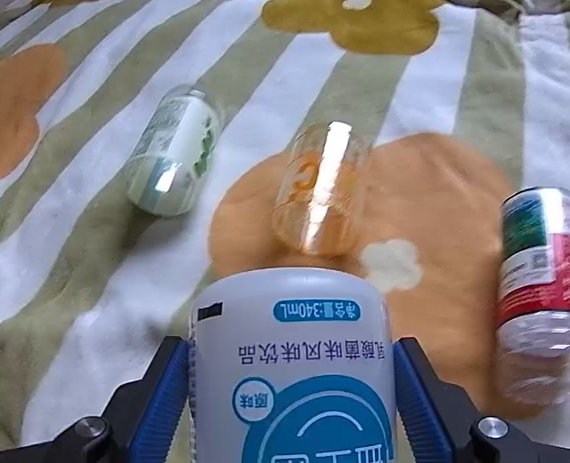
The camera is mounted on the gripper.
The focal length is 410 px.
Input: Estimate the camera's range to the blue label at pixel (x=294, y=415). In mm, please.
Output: Estimated at 90 mm.
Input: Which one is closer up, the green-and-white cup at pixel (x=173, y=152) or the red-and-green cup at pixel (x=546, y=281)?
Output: That's the red-and-green cup.
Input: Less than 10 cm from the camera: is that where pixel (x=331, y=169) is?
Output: no
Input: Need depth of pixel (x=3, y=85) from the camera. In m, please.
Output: I'd say 0.449 m.
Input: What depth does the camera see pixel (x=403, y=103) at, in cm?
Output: It's roughly 38.5 cm from the lens.
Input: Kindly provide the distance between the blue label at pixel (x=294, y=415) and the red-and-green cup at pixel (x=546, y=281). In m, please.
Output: About 0.174 m apart.
